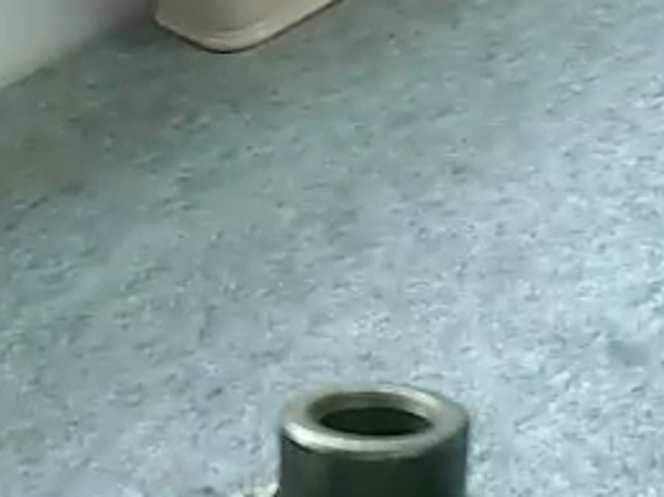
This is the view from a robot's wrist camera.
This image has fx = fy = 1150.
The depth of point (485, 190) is 0.398 m.
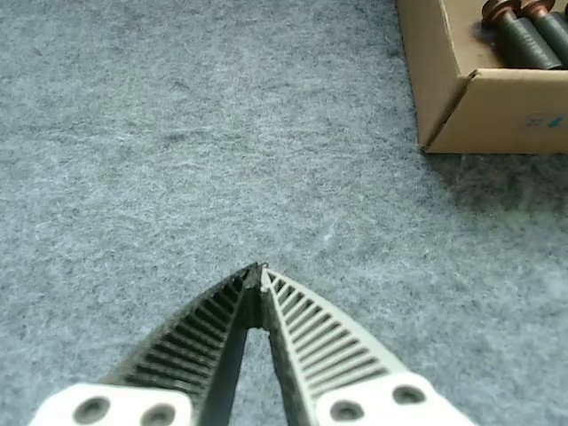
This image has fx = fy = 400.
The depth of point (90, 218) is 0.181 m.
